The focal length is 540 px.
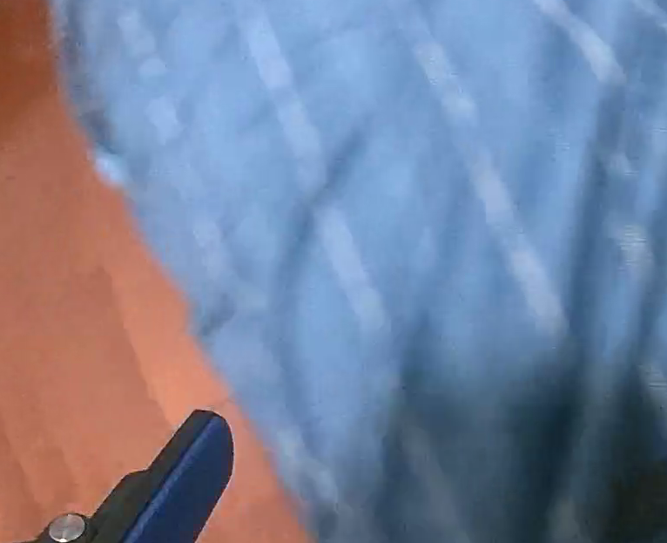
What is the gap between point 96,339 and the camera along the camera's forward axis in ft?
2.526

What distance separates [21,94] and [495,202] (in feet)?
3.474

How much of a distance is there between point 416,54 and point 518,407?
0.150 meters

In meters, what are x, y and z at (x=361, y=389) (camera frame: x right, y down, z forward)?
(0.010, 0.044, 0.200)

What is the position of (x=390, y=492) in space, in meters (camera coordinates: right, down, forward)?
(0.019, 0.086, 0.196)

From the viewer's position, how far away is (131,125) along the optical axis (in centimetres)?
28.2

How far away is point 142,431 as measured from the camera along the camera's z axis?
727 mm

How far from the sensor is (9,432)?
32.25 inches

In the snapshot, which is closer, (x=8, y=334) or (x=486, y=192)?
(x=486, y=192)

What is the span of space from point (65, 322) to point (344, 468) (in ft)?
2.415

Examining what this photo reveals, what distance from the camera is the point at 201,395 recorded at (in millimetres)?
705

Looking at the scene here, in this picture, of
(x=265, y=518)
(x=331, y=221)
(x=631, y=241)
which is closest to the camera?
(x=631, y=241)

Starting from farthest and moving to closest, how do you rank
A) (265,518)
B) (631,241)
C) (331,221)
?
(265,518) → (331,221) → (631,241)

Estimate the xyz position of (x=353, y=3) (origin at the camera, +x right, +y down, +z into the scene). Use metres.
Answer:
(0.005, -0.123, 0.227)

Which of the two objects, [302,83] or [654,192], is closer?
[654,192]

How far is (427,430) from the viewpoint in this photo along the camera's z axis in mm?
191

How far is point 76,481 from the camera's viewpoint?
765 millimetres

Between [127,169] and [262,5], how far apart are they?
0.120m

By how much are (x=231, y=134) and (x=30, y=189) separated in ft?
2.657

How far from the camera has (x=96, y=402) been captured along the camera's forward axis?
759mm

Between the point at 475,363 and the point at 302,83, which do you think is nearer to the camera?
the point at 475,363

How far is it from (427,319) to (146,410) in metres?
0.644

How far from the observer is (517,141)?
196 mm
